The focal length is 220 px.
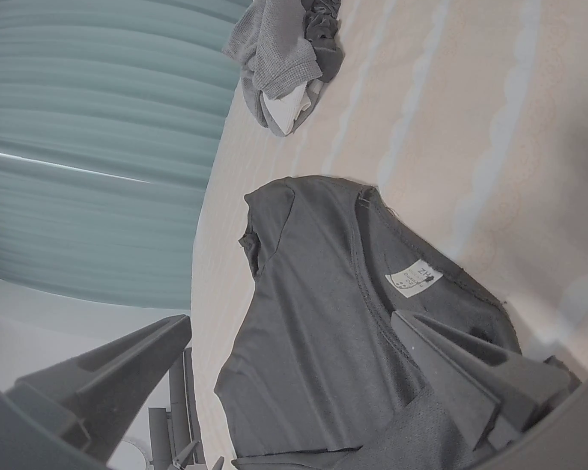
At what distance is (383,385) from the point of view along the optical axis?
5.65 inches

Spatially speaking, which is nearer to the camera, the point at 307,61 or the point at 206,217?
the point at 307,61

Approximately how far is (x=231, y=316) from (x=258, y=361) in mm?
173

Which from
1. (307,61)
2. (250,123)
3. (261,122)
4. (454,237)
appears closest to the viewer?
(454,237)

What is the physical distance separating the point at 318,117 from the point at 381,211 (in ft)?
0.549

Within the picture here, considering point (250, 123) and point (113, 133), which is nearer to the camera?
point (250, 123)

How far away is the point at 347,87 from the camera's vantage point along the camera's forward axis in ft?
0.704

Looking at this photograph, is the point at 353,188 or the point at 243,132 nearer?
the point at 353,188

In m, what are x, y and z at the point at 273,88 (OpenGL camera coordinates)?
(-0.025, 0.186, -0.245)

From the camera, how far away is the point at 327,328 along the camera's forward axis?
20.9 centimetres

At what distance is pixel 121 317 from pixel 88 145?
181.1 cm

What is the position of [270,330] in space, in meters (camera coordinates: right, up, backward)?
(-0.033, -0.139, -0.313)

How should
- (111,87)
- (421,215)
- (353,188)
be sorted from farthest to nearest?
(111,87)
(353,188)
(421,215)

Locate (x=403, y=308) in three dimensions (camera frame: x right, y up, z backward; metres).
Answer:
(0.076, -0.052, -0.144)

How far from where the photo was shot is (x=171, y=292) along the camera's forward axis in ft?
7.434

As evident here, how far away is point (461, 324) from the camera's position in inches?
4.02

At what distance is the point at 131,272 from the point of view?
6.221 ft

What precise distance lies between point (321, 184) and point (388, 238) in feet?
0.318

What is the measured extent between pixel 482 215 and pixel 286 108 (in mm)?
263

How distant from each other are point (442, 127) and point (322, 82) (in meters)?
0.192

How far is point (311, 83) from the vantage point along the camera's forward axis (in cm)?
24.7

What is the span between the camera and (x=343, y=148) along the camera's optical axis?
0.216m

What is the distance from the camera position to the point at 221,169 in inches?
35.34
